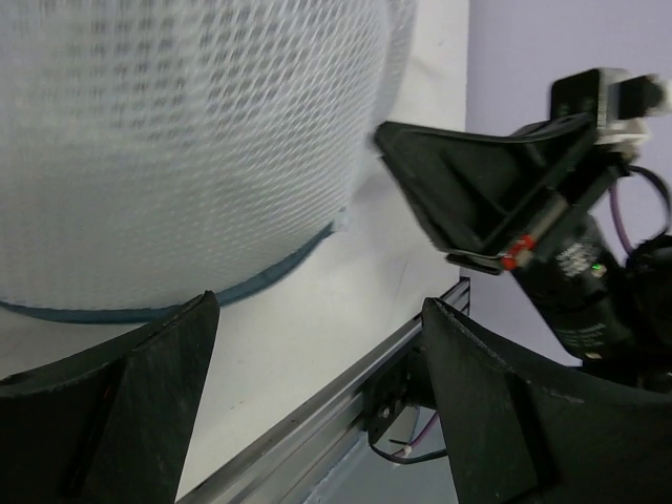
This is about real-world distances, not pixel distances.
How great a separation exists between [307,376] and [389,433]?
0.629 feet

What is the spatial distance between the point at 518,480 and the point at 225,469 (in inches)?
8.94

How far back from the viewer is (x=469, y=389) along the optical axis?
0.098 metres

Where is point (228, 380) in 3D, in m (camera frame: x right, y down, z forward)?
(-0.065, 0.077, 0.250)

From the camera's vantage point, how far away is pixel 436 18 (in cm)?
48.9

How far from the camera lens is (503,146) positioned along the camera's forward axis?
0.716 ft

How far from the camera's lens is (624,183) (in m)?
0.568

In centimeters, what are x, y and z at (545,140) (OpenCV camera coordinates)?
(11.4, -6.2, 22.0)

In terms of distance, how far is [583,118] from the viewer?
221mm

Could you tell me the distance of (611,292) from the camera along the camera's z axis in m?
0.239

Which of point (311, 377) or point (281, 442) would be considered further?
point (311, 377)

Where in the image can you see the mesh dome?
[180, 138]

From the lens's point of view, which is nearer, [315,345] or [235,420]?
[235,420]

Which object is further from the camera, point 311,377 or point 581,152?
point 311,377

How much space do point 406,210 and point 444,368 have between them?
13.91 inches

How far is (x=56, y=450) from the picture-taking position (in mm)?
65

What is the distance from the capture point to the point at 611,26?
21.52 inches

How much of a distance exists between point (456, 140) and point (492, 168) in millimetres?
26
